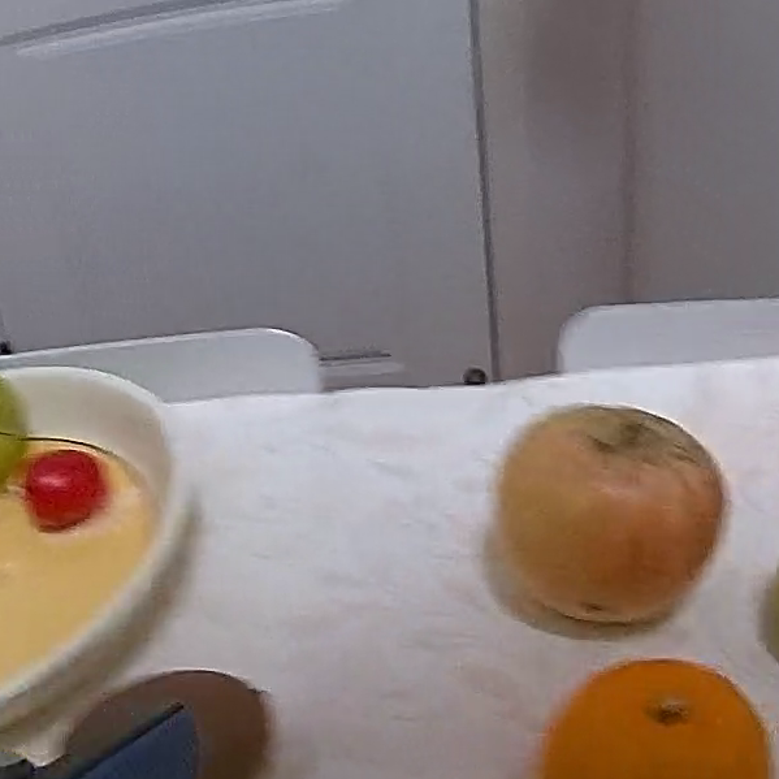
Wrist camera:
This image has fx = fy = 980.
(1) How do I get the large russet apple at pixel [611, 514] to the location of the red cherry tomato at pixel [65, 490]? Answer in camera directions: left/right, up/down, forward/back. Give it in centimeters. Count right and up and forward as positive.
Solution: [-20.1, 0.7, 6.9]
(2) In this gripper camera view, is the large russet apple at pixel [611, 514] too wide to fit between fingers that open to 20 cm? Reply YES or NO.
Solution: NO
